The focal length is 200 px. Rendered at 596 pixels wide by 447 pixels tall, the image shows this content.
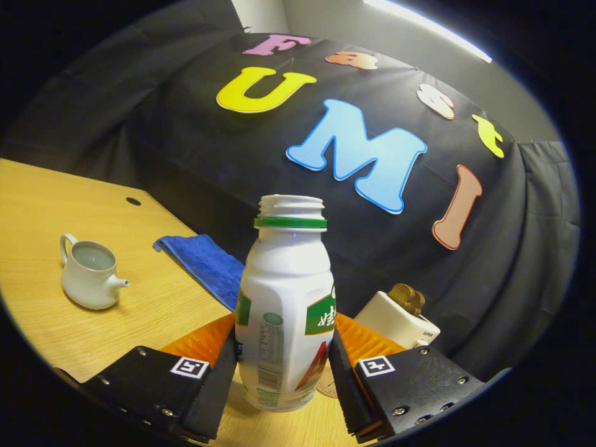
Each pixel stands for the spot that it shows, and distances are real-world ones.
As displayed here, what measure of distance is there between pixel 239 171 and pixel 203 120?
280 millimetres

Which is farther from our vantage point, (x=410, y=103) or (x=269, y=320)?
(x=410, y=103)

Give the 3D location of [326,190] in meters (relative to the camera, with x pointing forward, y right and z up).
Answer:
(0.486, 0.072, 0.095)

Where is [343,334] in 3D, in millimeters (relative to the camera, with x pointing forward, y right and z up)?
(97, 28, -74)

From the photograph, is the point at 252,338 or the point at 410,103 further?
the point at 410,103

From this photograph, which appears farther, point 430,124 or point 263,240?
point 430,124

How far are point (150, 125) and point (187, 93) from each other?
0.698 ft

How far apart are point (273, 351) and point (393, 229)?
0.474 m

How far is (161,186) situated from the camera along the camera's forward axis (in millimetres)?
553

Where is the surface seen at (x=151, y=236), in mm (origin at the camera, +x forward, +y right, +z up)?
(394, -367, -34)

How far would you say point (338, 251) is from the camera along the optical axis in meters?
0.487

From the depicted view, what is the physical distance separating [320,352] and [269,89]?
731 millimetres

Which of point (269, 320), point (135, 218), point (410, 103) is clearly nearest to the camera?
point (269, 320)

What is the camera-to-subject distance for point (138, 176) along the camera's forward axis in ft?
1.832

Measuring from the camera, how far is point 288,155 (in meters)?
0.493

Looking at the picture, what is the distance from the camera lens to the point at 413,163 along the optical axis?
1.527 feet

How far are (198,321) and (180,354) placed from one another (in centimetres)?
22.8

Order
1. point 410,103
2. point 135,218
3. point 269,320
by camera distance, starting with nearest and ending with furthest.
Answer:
1. point 269,320
2. point 135,218
3. point 410,103

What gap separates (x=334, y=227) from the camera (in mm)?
486

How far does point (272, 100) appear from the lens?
50.3 cm

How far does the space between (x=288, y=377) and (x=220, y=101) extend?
2.524ft

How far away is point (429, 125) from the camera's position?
1.533 ft

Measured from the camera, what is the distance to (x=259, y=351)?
0.081 m
